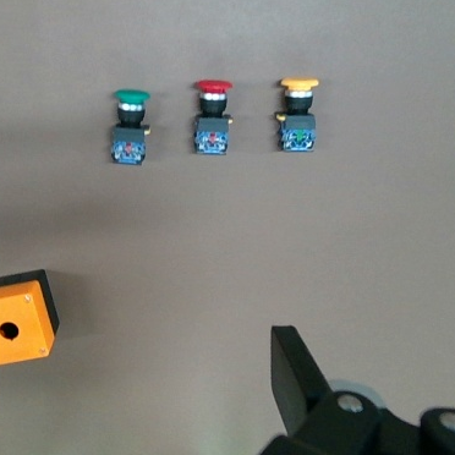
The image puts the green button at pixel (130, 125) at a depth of 511 millimetres.
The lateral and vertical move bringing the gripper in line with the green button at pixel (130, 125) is 21 millimetres left and 60 millimetres up.
